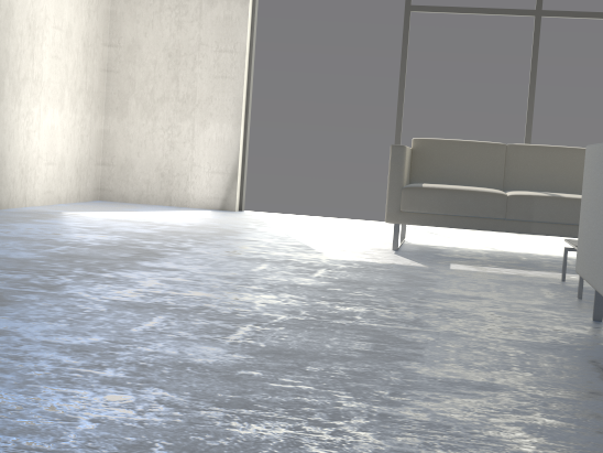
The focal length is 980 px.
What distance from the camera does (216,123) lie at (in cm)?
805

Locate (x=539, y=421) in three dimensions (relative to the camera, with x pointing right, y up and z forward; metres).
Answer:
(0.47, -0.38, 1.95)

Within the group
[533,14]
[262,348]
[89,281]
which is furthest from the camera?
[533,14]

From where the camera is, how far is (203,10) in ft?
26.3

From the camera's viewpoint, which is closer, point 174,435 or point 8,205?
point 174,435

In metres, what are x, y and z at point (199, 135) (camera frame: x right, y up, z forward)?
(-0.85, 0.76, 8.08)

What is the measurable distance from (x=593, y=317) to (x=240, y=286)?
124cm

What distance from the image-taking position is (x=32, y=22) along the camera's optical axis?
6.70 metres

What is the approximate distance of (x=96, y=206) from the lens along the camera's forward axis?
24.4 feet

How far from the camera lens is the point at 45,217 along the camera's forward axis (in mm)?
6061

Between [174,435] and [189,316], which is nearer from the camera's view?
[174,435]

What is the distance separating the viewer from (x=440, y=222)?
5446mm

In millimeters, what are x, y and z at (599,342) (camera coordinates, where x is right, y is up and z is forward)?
(884, -343, 2941)

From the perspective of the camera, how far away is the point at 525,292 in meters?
4.01

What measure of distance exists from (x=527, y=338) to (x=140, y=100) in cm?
578

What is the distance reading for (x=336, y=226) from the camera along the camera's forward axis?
7.13 m

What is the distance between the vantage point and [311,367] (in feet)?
7.51

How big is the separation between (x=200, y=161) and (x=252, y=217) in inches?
36.2

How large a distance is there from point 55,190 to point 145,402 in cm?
572

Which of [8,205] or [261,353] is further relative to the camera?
[8,205]

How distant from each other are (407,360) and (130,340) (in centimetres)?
70

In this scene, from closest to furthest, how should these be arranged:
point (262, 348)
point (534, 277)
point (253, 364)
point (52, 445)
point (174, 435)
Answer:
point (52, 445), point (174, 435), point (253, 364), point (262, 348), point (534, 277)

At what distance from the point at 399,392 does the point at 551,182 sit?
160 inches
